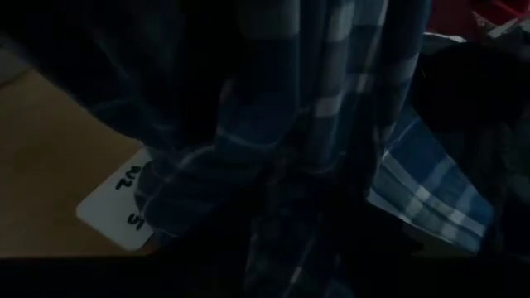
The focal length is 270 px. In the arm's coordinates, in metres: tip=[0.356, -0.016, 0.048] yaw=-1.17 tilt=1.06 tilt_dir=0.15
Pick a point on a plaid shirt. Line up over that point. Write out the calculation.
Plaid shirt: pixel (289, 165)
Spot straight below the gripper: (291, 198)
Gap right in the picture ≈ -0.007 m
Gap up in the picture ≈ 0.007 m
Picture right, in the arm's axes = (cos(yaw), sin(yaw)) = (cos(-1.17), sin(-1.17)) = (0.390, -0.921)
Picture up, in the arm's axes = (-sin(yaw), cos(yaw)) = (0.921, 0.390)
Move = gap right * picture right + gap up * picture up = -0.007 * (0.390, -0.921) + 0.007 * (0.921, 0.390) = (0.004, 0.009) m
Target = tip + move = (0.356, -0.016) + (0.004, 0.009) = (0.360, -0.007) m
Distance to move = sqrt(0.004^2 + 0.009^2) = 0.010 m
Lined up before moving (within 0.02 m)? 0.010 < 0.02, so yes
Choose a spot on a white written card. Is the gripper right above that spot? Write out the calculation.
White written card: pixel (116, 206)
Spot straight below the gripper: (291, 198)
Gap right in the picture ≈ -0.068 m
Gap up in the picture ≈ 0.005 m (measured parallel to the ground, though from here the point appears below the landing spot)
Picture right, in the arm's axes = (cos(yaw), sin(yaw)) = (cos(-1.17), sin(-1.17)) = (0.390, -0.921)
Picture up, in the arm's axes = (-sin(yaw), cos(yaw)) = (0.921, 0.390)
Move = gap right * picture right + gap up * picture up = -0.068 * (0.390, -0.921) + 0.005 * (0.921, 0.390) = (-0.022, 0.065) m
Target = tip + move = (0.356, -0.016) + (-0.022, 0.065) = (0.334, 0.049) m
Distance to move = sqrt((-0.022)^2 + 0.065^2) = 0.069 m
Lined up (within 0.02 m)? 0.069 >= 0.02, so no
